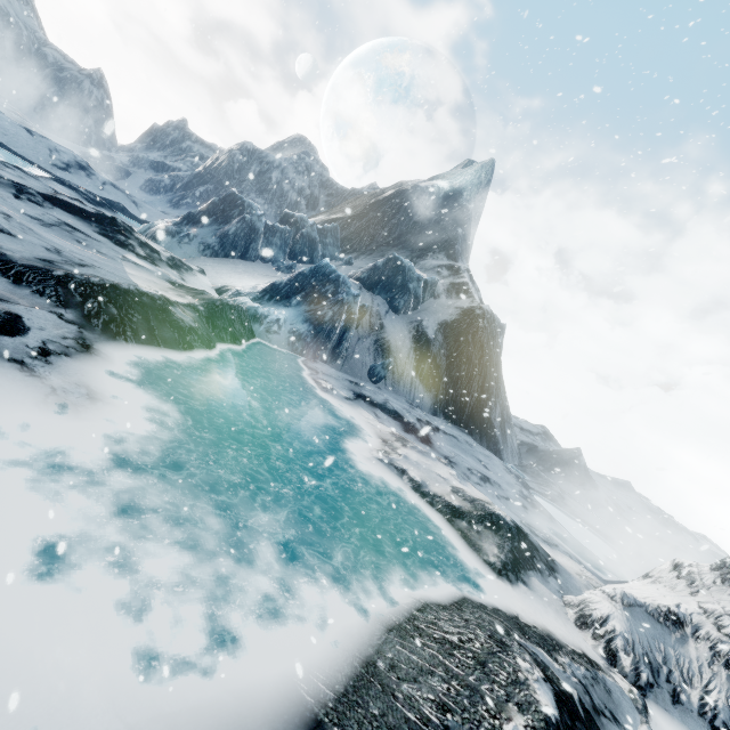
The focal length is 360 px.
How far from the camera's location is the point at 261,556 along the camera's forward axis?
5.80 meters

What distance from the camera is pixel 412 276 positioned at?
3272 centimetres

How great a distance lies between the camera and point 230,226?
104ft

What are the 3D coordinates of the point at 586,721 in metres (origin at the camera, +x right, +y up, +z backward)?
(3.31, -5.31, -5.44)

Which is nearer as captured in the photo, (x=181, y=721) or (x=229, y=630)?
(x=181, y=721)

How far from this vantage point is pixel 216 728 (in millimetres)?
3326

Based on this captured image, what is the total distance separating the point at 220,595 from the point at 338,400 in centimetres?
1209

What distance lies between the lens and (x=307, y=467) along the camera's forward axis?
9438mm

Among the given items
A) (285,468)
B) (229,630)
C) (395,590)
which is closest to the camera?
(229,630)

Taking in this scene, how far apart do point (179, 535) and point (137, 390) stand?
407 cm

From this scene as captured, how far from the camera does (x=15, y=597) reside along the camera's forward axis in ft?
11.6

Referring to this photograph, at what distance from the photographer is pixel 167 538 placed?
5.12 meters

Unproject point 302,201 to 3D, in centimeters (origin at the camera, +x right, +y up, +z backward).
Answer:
(-1324, 3487, -7775)

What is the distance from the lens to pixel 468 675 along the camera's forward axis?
475 centimetres

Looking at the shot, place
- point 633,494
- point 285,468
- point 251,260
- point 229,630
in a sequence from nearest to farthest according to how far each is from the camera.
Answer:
1. point 229,630
2. point 285,468
3. point 251,260
4. point 633,494

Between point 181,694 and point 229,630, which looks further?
point 229,630

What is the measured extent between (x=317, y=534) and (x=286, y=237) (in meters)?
35.1

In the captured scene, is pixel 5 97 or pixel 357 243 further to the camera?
pixel 5 97

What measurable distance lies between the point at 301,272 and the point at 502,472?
59.8ft

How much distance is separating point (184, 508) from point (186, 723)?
301 cm

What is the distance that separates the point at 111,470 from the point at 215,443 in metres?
2.53

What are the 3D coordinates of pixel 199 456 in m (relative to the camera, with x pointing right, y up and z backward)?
(-3.32, -1.84, -7.30)

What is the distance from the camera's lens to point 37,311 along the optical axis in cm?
796
